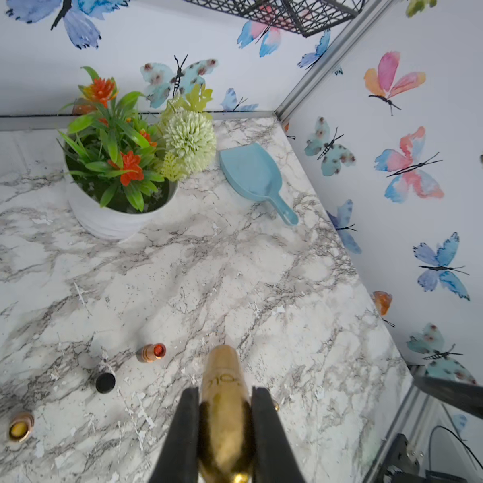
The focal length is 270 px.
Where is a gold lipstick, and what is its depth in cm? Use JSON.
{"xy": [227, 443], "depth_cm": 6.6}
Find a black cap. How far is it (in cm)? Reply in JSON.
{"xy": [106, 379], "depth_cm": 28.7}
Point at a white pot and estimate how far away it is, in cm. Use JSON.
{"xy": [109, 223], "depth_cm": 31.0}
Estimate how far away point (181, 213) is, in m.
0.46
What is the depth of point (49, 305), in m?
0.32
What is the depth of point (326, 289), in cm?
59.3
